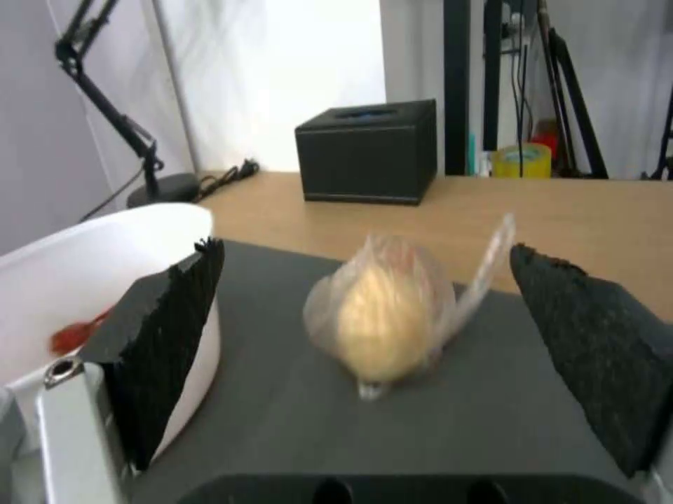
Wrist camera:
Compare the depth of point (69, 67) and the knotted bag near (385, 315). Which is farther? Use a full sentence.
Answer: In terms of distance to the camera, between point (69, 67) and the knotted bag near (385, 315) the larger belongs to point (69, 67).
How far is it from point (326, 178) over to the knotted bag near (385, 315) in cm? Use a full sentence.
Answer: The real-world distance between point (326, 178) and the knotted bag near (385, 315) is approximately 34 cm.
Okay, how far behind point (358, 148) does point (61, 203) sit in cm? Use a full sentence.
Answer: Along the viewing axis, point (61, 203) lies beyond point (358, 148) by 40 cm.
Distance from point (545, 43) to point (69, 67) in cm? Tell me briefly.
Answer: From point (69, 67) to point (545, 43) it is 229 cm.
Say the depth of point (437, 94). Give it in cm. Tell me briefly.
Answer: The depth of point (437, 94) is 81 cm.
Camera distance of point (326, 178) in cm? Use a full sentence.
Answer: From the viewpoint of this photo, point (326, 178) is 56 cm away.
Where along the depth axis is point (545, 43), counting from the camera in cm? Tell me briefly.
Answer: The camera depth at point (545, 43) is 200 cm.
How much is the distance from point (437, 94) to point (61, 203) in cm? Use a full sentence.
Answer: The segment joining point (437, 94) and point (61, 203) has a length of 101 cm.
